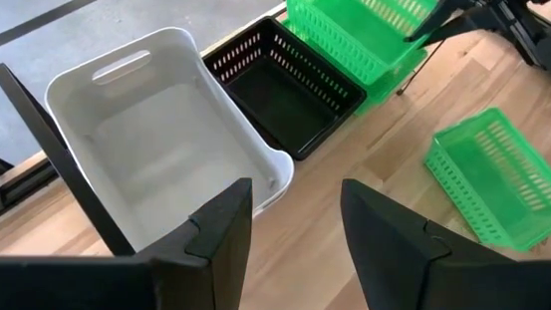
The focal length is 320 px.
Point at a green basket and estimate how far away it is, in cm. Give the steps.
Position in the image: (515, 200)
Edge pixels: (459, 209), (537, 153)
Apparent size = √((537 - 459)² + (209 - 153)²) = 96 px
Physical size ≈ 12.2 cm
Depth = focal length × physical size / apparent size = 320 × 12.2 / 96 = 40.7 cm
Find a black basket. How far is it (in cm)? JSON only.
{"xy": [296, 97], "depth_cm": 45.2}
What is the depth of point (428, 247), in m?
0.06
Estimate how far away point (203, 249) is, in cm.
6.1
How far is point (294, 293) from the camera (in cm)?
35.1
